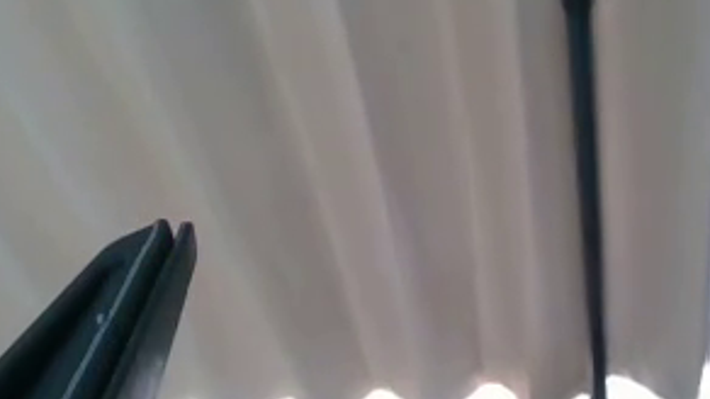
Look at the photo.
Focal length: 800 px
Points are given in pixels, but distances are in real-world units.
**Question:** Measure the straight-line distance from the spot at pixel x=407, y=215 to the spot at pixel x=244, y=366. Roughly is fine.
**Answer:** 0.42m

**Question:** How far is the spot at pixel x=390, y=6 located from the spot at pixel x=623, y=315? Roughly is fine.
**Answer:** 0.56m

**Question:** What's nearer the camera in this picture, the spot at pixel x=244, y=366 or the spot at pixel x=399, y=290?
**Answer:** The spot at pixel x=399, y=290

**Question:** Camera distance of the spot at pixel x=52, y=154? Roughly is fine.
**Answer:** 1.02m

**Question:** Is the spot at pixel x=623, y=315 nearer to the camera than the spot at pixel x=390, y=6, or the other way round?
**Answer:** The spot at pixel x=390, y=6

